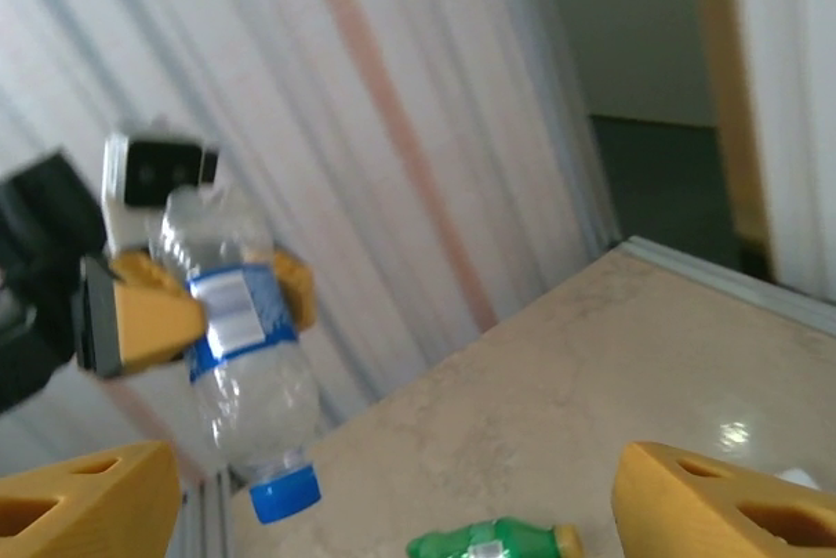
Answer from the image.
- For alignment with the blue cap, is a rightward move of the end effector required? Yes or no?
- No
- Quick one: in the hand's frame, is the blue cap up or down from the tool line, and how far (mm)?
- 123 mm down
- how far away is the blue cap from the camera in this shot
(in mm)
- 237 mm
